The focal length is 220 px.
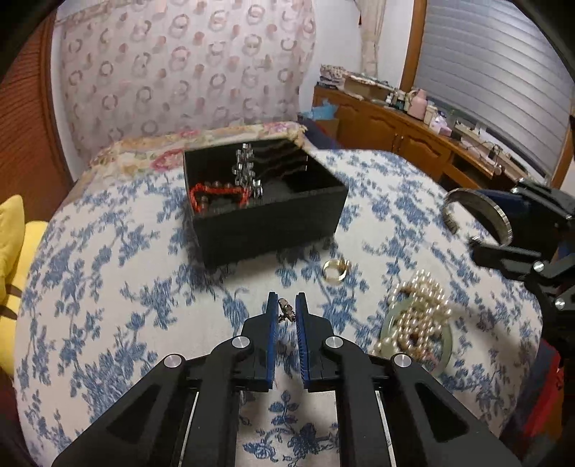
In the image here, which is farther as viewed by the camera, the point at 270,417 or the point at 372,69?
the point at 372,69

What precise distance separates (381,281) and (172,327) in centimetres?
17.9

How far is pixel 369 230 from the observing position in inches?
9.17

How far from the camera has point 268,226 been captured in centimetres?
17.1

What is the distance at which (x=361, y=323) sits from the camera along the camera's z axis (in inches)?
6.17

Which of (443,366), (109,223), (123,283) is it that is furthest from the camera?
(109,223)

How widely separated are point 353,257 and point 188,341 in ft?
0.525

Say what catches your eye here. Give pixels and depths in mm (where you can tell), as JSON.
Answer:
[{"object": "blue-flowered cloth", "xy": [108, 287], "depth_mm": 148}, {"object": "pearl necklace", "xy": [421, 316]}, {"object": "wooden sideboard", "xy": [413, 140], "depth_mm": 1139}, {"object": "black box", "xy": [264, 219], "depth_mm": 163}, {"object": "red bracelet", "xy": [212, 192]}, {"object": "gold ring", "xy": [336, 269]}]

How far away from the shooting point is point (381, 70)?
1.452 metres

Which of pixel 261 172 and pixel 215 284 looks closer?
pixel 215 284

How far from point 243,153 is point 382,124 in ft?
4.947

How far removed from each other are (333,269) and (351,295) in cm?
2.9

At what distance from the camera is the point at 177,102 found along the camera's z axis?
1.418 meters

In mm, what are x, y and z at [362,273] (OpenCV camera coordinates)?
(68, 26, 191)

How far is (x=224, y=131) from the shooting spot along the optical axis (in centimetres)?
115.8

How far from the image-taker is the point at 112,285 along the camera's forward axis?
151 millimetres

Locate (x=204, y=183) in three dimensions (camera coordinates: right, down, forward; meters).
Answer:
(-0.097, -0.072, 0.240)

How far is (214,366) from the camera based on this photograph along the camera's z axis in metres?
0.065
